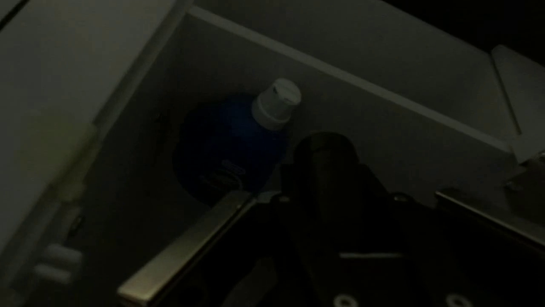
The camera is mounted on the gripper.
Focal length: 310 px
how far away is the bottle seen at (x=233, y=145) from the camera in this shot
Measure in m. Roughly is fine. 0.20
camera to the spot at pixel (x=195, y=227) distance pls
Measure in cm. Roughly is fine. 11
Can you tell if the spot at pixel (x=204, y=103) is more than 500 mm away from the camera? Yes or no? No.
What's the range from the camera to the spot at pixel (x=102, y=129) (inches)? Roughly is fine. 5
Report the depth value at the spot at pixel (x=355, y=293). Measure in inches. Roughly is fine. 3
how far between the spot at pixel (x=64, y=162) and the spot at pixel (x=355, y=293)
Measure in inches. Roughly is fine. 4
